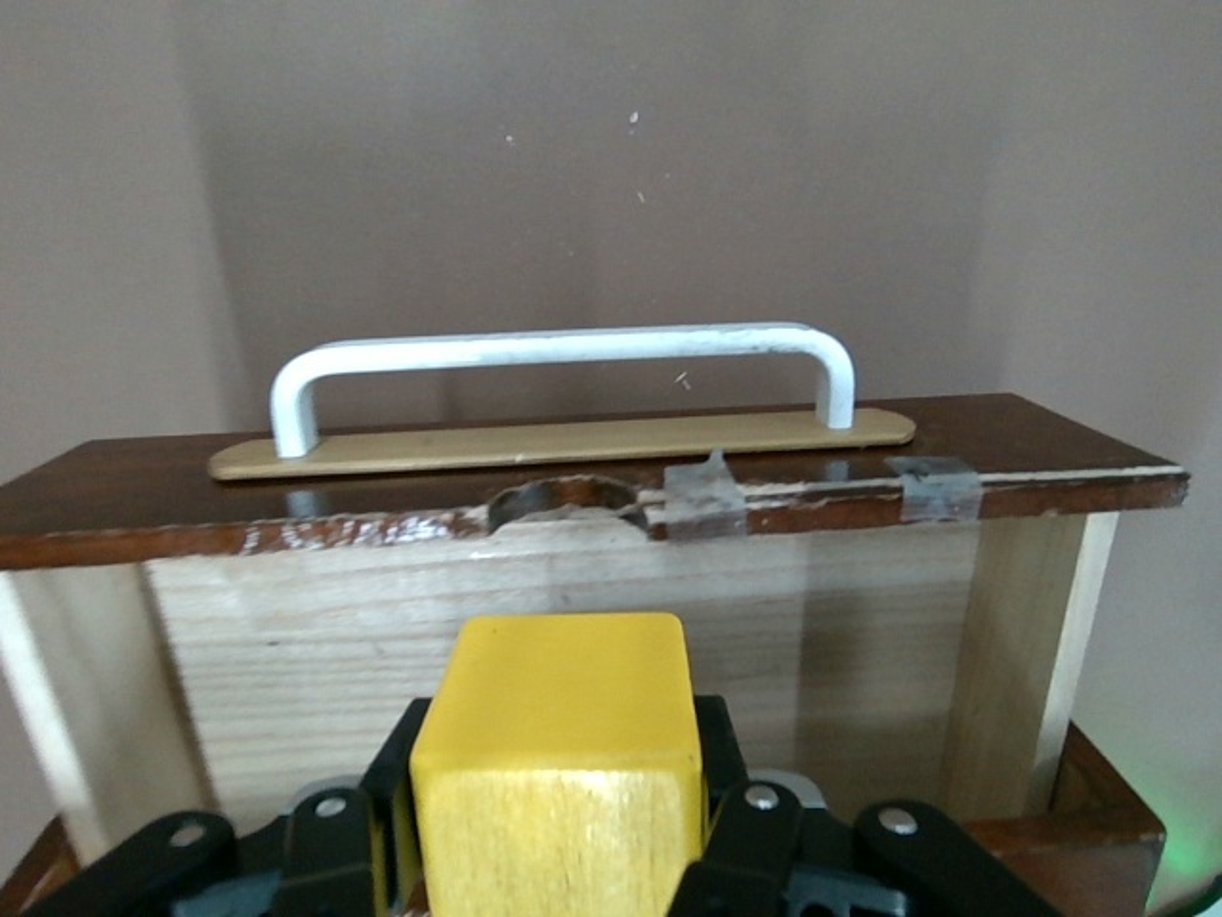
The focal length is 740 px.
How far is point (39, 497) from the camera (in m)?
0.194
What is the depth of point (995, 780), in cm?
26.9
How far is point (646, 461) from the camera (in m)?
0.199
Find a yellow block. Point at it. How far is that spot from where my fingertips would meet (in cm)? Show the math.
Where the fingertips would meet: pixel (567, 730), depth ~ 16.4 cm
Yellow block: pixel (558, 784), depth ~ 12.4 cm
Ahead = object depth - fingertip depth = 12.4 - 16.4 = -4.0 cm
Right of the fingertips ~ 0.1 cm
Down from the fingertips ~ -0.5 cm
Distance = sqrt(ahead**2 + right**2 + down**2) = sqrt((-4.0)**2 + 0.1**2 + (-0.5)**2) = 4.0 cm
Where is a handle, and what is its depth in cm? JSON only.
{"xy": [379, 354], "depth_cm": 19.5}
